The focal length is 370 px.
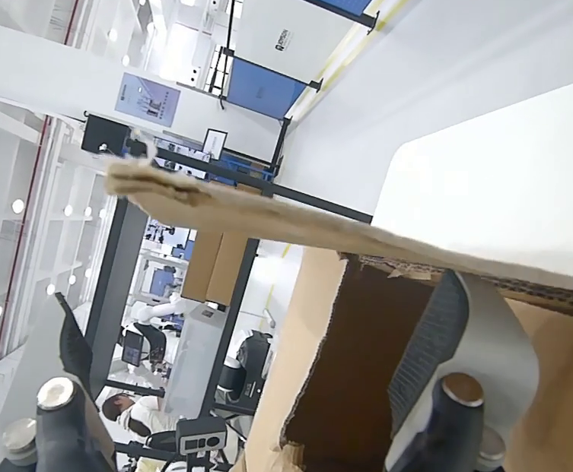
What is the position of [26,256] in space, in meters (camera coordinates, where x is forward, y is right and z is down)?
(4.846, -3.557, 0.297)

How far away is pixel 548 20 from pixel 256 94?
260.5cm

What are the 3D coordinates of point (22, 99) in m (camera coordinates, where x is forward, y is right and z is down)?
(3.467, -2.576, -1.325)

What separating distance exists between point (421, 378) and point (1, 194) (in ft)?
19.604

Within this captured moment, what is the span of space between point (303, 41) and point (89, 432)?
2.872 metres

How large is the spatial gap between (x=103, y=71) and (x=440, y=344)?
4.142 m

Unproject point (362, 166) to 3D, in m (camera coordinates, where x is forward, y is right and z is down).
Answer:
(1.882, 0.381, -0.338)

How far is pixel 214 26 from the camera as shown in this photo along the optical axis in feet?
16.309

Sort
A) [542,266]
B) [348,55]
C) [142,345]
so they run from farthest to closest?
[348,55], [142,345], [542,266]

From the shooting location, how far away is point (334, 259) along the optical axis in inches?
11.07

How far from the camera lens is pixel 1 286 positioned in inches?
191.90

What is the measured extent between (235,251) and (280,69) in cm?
247.4

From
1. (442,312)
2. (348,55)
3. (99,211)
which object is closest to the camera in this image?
(442,312)

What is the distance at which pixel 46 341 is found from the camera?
94 mm

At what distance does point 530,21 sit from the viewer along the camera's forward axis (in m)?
1.094

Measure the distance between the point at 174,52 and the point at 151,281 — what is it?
3136 millimetres

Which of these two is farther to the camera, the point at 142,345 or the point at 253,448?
the point at 142,345

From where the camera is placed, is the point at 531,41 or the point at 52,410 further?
the point at 531,41

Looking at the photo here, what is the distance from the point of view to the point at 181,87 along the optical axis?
346.6 centimetres

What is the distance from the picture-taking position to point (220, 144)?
338.9 centimetres

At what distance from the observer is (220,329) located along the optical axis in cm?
86.5

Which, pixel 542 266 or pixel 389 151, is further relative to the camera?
pixel 389 151

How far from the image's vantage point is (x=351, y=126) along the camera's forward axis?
217.4 cm
